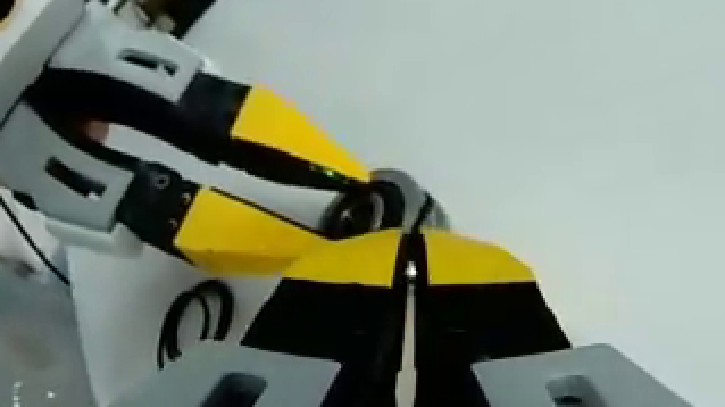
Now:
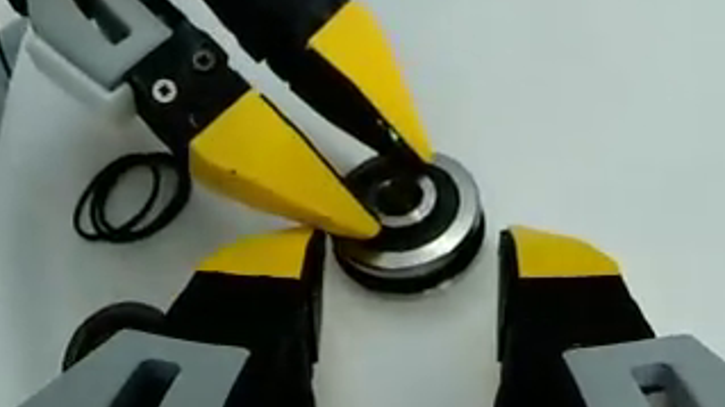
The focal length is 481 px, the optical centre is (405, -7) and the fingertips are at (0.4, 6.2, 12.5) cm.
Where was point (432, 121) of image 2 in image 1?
[362, 148]
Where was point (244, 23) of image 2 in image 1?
[192, 142]
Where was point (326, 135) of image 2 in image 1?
[289, 196]
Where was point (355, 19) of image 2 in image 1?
[261, 99]
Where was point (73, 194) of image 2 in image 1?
[150, 345]
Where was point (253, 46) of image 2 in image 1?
[208, 155]
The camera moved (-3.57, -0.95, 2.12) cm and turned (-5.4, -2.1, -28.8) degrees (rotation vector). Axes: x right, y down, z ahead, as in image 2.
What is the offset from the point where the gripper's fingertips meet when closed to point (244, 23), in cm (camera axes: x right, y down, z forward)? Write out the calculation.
Match in image 1: (192, 142)
Lens distortion: too large to triangulate
Estimated depth ≈ 13.2 cm
Right of the camera ≈ -4.6 cm
Down from the camera ≈ 0.9 cm
Offset = (right, down, depth) - fingertips = (-4.6, 0.9, 13.2) - (0.4, 6.2, 12.5) = (-5.0, -5.3, 0.7) cm
Between the fingers? no
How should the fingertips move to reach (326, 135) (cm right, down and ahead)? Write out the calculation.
Match in image 1: (289, 196)
Lens distortion: too large to triangulate
Estimated depth ≈ 17.6 cm
Right of the camera ≈ -3.0 cm
Down from the camera ≈ 5.4 cm
Offset = (right, down, depth) - fingertips = (-3.0, 5.4, 17.6) - (0.4, 6.2, 12.5) = (-3.4, -0.8, 5.1) cm
Between the fingers? no
